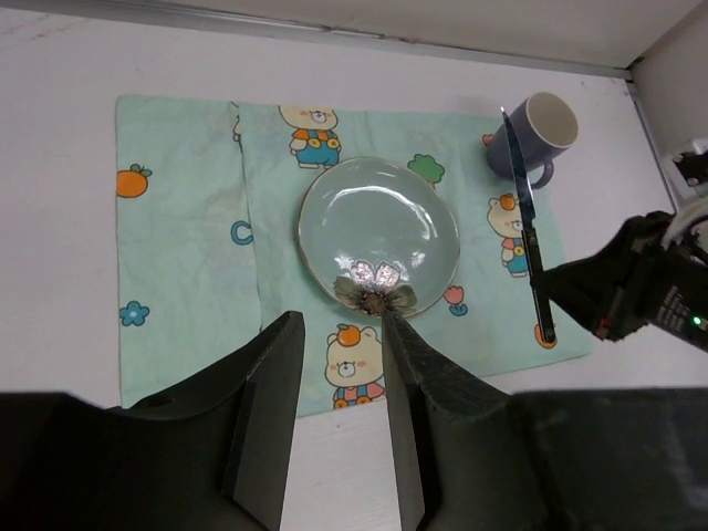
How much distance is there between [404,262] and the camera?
516mm

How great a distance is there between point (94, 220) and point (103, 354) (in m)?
0.131

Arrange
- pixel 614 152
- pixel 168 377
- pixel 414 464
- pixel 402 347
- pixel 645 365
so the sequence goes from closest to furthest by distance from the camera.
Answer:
pixel 414 464 → pixel 402 347 → pixel 168 377 → pixel 645 365 → pixel 614 152

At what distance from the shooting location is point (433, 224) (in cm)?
54.3

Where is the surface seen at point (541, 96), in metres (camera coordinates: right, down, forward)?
(0.231, -0.219, 0.537)

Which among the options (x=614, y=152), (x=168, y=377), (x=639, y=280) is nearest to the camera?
(x=639, y=280)

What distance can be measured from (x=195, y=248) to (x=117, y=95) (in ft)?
0.626

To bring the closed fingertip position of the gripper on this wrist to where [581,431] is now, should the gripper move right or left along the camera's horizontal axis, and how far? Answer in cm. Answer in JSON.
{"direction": "right", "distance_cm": 2.3}

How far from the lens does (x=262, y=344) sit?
10.9 centimetres

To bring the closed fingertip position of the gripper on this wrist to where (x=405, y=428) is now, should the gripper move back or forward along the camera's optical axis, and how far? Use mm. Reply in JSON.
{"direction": "back", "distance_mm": 63}

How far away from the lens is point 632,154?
724mm

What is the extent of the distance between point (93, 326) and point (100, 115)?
0.732 feet

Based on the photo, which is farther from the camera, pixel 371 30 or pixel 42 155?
pixel 371 30

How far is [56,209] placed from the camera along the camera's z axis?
0.410m

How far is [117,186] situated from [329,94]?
0.907ft

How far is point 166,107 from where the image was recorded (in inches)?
18.70

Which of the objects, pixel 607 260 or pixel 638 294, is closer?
pixel 638 294

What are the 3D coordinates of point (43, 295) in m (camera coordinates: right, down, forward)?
(-0.283, 0.022, 0.386)

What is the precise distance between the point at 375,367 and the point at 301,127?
297mm

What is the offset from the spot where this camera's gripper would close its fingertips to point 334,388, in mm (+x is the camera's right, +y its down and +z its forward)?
(-17, 105, 299)

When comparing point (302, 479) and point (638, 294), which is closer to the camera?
point (638, 294)

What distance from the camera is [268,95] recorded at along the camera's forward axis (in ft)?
1.714

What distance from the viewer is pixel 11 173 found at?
0.405 m

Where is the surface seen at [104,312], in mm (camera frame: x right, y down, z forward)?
(-235, 38, 399)

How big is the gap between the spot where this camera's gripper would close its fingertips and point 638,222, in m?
0.274

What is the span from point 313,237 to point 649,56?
2.486ft

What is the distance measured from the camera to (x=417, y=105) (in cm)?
59.7
